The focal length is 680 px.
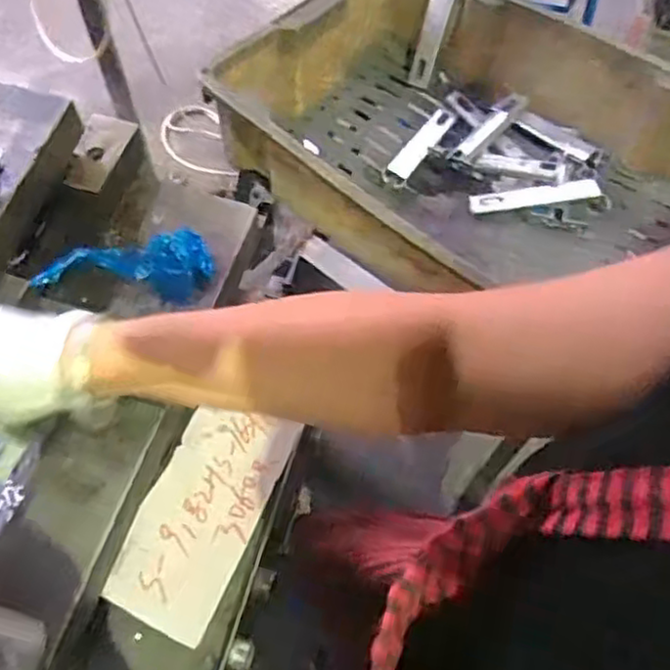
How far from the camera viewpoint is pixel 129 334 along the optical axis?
34.9 centimetres

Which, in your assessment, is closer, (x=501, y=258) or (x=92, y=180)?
(x=92, y=180)

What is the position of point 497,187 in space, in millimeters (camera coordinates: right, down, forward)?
(205, -188, 854)

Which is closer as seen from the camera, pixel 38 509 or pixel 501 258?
pixel 38 509

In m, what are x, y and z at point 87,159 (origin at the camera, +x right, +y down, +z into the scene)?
(-0.216, -0.153, 0.577)

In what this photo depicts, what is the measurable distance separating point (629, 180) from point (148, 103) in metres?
1.311

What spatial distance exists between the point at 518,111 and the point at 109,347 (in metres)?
0.733

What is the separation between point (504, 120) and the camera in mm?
899

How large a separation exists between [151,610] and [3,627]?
215 mm

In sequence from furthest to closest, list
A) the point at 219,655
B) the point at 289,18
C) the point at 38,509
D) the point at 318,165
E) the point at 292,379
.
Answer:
the point at 289,18, the point at 318,165, the point at 219,655, the point at 38,509, the point at 292,379

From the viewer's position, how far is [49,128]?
53.0 cm

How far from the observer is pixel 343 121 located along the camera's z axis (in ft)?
2.982

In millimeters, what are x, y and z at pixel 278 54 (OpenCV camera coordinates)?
(-70, -344, 804)

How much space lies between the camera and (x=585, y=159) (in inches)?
34.05

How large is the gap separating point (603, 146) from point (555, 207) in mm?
114

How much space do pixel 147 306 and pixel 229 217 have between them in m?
0.117

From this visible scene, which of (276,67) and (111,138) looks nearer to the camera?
(111,138)

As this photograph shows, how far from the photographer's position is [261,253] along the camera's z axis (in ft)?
4.949

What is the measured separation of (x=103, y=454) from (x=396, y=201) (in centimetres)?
48.3

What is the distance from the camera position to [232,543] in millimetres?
594

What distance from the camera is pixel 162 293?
576 mm

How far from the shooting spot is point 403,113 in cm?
92.0

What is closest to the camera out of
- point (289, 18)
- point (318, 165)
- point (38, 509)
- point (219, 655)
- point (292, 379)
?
point (292, 379)
